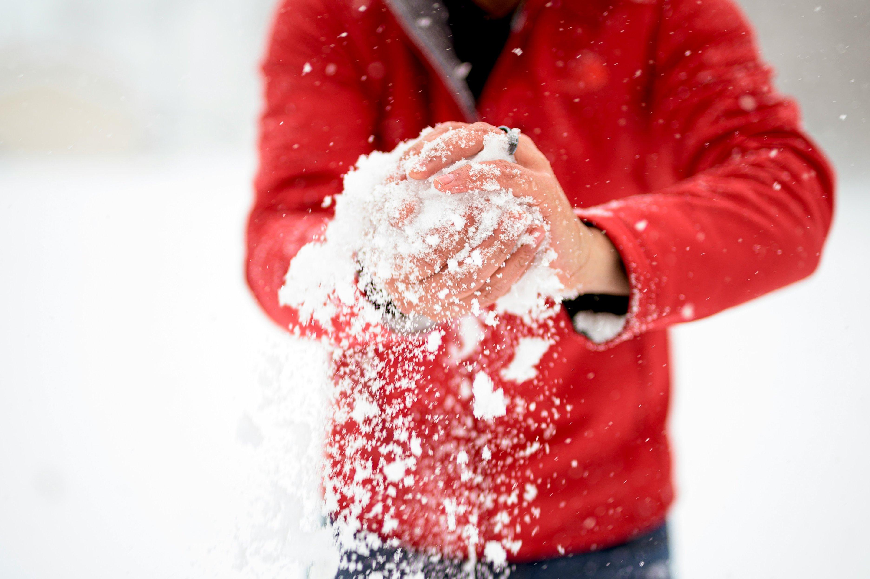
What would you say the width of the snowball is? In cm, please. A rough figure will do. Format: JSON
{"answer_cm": 20}

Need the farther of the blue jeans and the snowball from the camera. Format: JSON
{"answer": "blue jeans"}

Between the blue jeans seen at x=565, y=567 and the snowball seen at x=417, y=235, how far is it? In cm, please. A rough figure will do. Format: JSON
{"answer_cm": 37}

